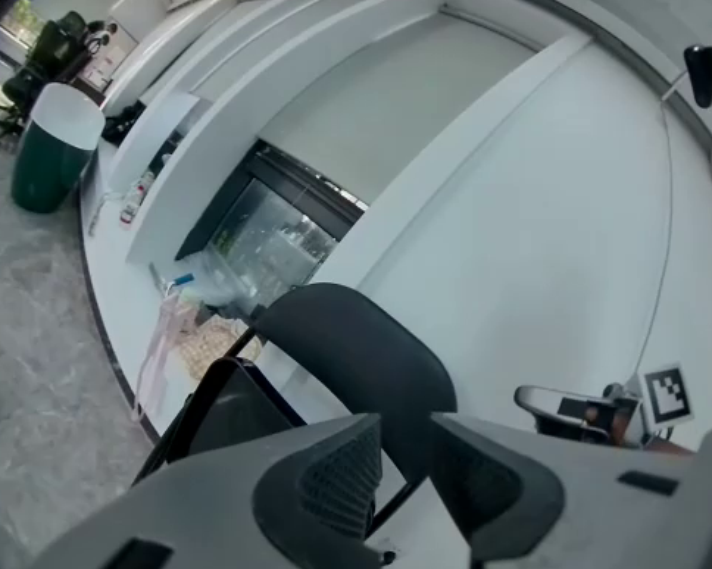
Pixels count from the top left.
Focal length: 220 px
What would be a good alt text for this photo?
A tilted wide-angle view from a gripper shows a black chair near a white wall, with a window ledge and a green and white bin in the background.

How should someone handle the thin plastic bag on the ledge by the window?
Lift it gently from the top so that it doesn't tear or spill anything inside.

In terms of distance from the camera, by what margin does the spot at pixel (450, 121) exceed the spot at pixel (383, 303)?
Roughly 157 millimeters.

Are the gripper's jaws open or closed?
Open

